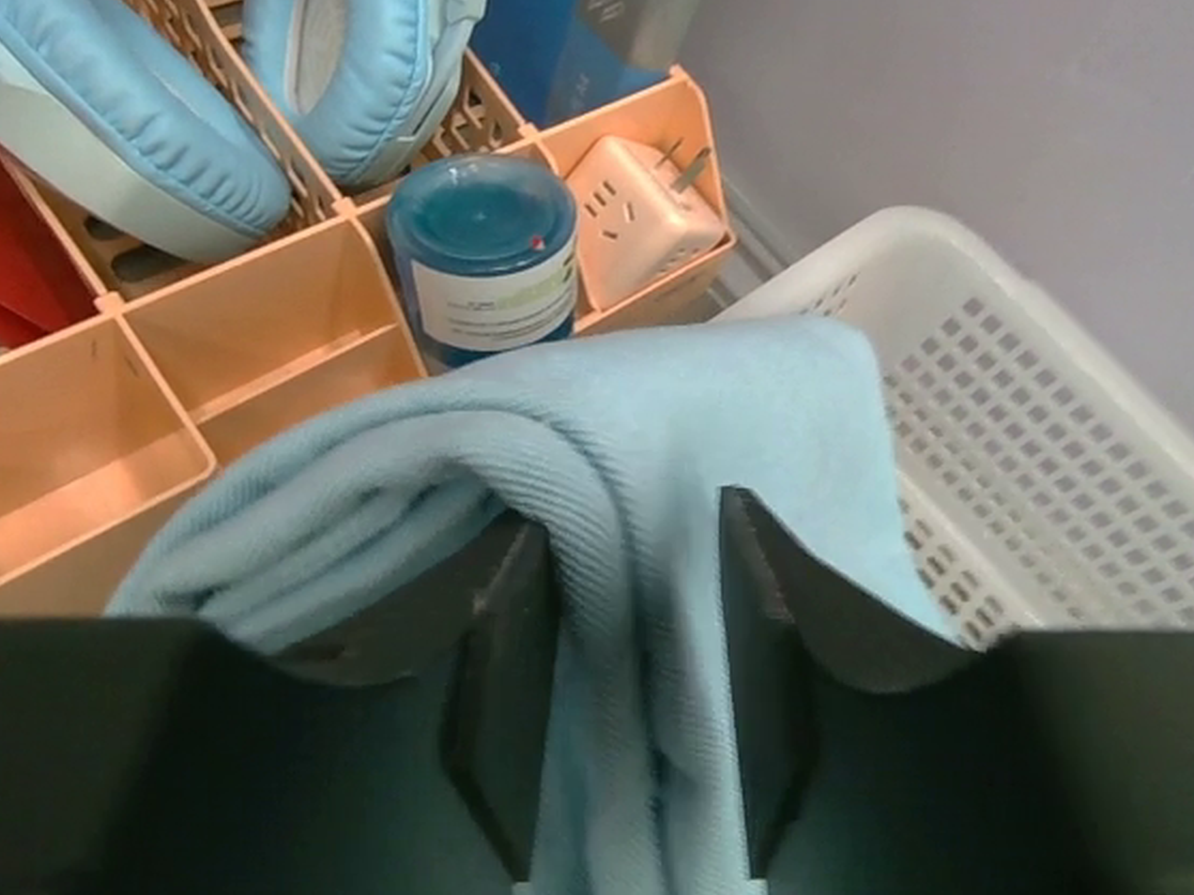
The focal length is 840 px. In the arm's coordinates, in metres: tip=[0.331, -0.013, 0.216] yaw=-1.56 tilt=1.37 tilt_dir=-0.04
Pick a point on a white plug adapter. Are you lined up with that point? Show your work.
White plug adapter: pixel (640, 198)
Going straight down, the gripper lands at: (640, 511)
Offset right in the picture ≈ 0.023 m
Offset up in the picture ≈ 0.188 m
Picture right, in the arm's axes = (cos(yaw), sin(yaw)) = (cos(-1.56), sin(-1.56)) = (0.011, -1.000)
Picture up, in the arm's axes = (-sin(yaw), cos(yaw)) = (1.000, 0.011)
Move = offset right · picture right + offset up · picture up = 0.023 · (0.011, -1.000) + 0.188 · (1.000, 0.011) = (0.188, -0.021) m
New position = tip + move = (0.331, -0.013) + (0.188, -0.021) = (0.519, -0.034) m
Distance to move = √(0.188² + (-0.021)²) = 0.189 m
Lined up (within 0.02 m)? 0.189 ≥ 0.02, so no
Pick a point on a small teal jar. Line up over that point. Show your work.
Small teal jar: pixel (482, 251)
Going straight down, the gripper lands at: (640, 511)
Offset right in the picture ≈ -0.037 m
Offset up in the picture ≈ 0.122 m
Picture right, in the arm's axes = (cos(yaw), sin(yaw)) = (cos(-1.56), sin(-1.56)) = (0.011, -1.000)
Picture up, in the arm's axes = (-sin(yaw), cos(yaw)) = (1.000, 0.011)
Move = offset right · picture right + offset up · picture up = -0.037 · (0.011, -1.000) + 0.122 · (1.000, 0.011) = (0.122, 0.038) m
New position = tip + move = (0.331, -0.013) + (0.122, 0.038) = (0.453, 0.025) m
Distance to move = √(0.122² + 0.038²) = 0.128 m
Already lined up (within 0.02 m)? 0.128 ≥ 0.02, so no
